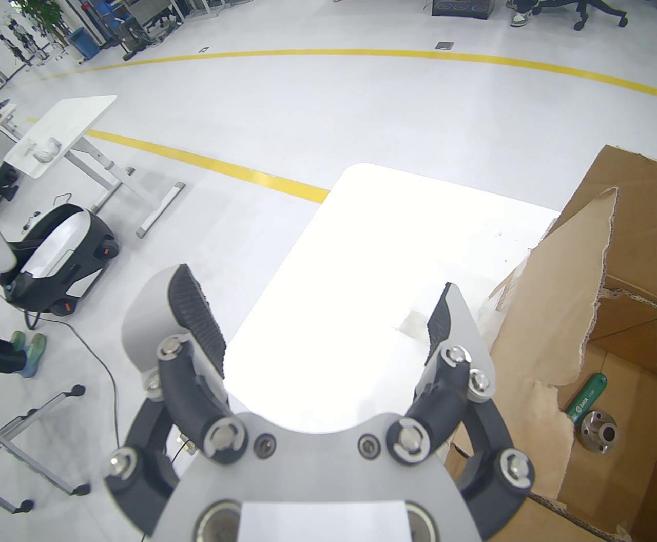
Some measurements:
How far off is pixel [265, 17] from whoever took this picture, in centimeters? 263.4
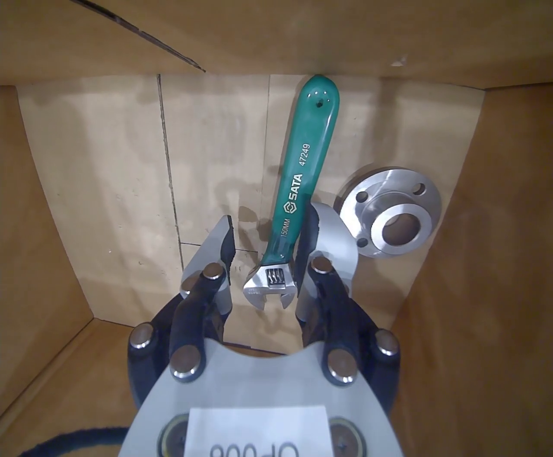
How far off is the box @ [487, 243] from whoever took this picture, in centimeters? 8.7
